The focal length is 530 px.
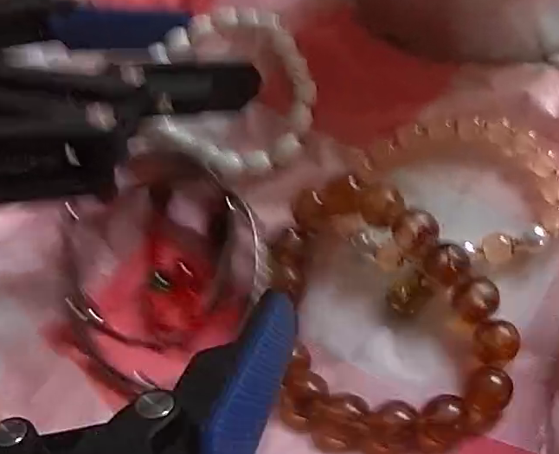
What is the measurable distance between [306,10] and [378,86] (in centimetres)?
4.6

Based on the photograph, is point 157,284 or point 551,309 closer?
point 551,309

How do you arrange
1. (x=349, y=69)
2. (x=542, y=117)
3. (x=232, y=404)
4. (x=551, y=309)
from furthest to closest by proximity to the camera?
1. (x=349, y=69)
2. (x=542, y=117)
3. (x=551, y=309)
4. (x=232, y=404)

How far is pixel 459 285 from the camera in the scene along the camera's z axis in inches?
4.92

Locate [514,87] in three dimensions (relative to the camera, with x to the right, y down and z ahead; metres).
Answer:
(0.070, -0.042, 0.146)

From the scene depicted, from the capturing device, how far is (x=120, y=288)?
157 millimetres

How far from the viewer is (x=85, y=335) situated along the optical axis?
14.5cm

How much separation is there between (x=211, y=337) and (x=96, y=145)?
0.060m

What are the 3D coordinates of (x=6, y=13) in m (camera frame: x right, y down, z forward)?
(-0.099, -0.066, 0.156)

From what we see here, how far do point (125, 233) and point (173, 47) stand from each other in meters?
0.069

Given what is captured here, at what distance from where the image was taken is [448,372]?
0.120 m

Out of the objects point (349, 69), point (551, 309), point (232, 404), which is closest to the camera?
point (232, 404)

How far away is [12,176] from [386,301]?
0.093m

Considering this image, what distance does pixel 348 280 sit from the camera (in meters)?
0.139

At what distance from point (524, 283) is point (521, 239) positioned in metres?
0.012

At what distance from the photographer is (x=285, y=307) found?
0.387ft

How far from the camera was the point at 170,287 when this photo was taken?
0.507 feet

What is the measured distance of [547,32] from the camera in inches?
5.61

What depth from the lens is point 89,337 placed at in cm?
14.4

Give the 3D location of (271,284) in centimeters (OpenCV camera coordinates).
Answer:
(-0.3, 1.5, 14.5)

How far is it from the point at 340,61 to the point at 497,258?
85 millimetres

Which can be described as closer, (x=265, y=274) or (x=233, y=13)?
(x=265, y=274)
